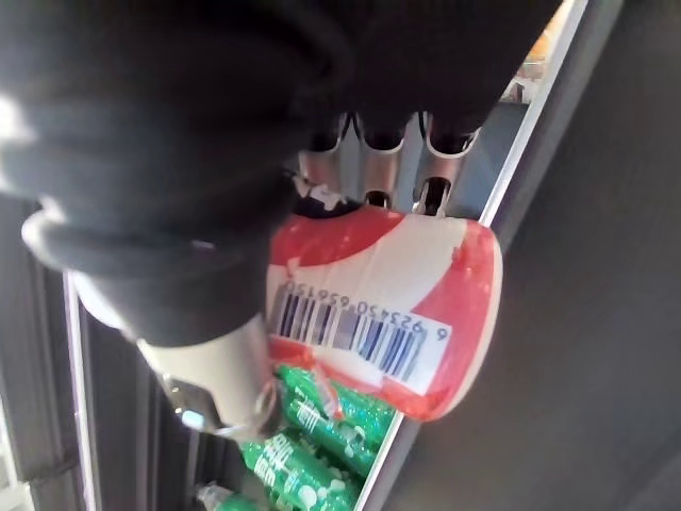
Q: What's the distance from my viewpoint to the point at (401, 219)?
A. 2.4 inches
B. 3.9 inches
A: B
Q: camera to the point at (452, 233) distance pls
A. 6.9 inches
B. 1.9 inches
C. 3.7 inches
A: C
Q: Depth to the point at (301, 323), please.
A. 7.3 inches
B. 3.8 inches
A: B
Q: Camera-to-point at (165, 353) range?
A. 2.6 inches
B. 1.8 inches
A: A
